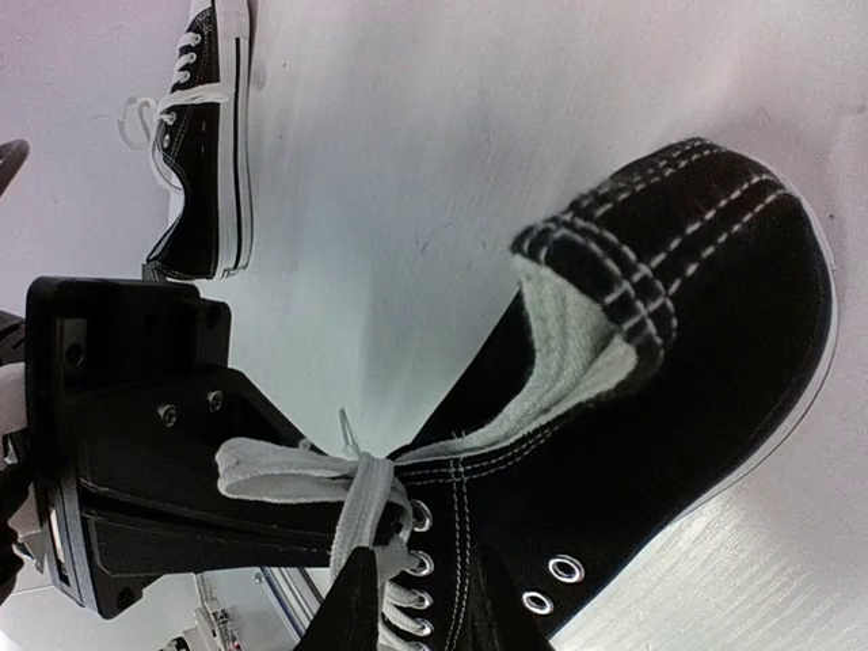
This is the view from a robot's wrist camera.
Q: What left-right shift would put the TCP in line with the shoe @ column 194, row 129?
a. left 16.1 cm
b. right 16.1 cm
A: a. left 16.1 cm
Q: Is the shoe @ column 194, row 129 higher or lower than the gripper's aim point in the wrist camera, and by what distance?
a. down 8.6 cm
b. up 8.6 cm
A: b. up 8.6 cm
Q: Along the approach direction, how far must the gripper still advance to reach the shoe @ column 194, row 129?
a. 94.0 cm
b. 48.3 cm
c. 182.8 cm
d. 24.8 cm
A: d. 24.8 cm
